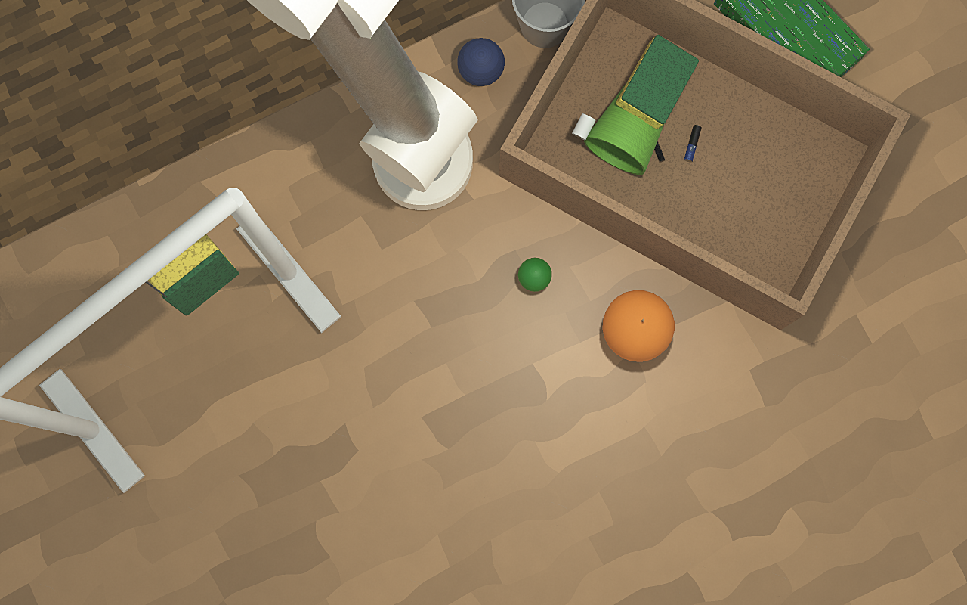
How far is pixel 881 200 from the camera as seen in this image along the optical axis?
1.648m

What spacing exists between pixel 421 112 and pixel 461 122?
2.85 inches

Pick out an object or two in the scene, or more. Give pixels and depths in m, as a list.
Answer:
- ball (480, 62): 1.616 m
- battery (693, 143): 1.645 m

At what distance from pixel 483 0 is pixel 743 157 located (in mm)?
1142

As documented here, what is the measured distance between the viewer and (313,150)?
1655mm

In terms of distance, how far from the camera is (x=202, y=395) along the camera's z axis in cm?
160.8

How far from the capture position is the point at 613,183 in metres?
1.647

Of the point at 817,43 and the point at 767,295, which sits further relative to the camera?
the point at 817,43

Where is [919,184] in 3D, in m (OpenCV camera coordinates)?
(0.523, -0.142, 1.652)

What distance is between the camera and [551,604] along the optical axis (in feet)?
5.158

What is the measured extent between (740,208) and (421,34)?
1.174 metres

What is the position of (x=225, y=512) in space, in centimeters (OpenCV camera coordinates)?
(-29.7, 24.1, 158.7)

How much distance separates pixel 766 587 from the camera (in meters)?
1.576

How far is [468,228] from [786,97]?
41.1 centimetres

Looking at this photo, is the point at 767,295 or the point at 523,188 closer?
the point at 767,295

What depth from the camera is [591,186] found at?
64.82 inches

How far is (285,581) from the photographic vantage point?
1.575m
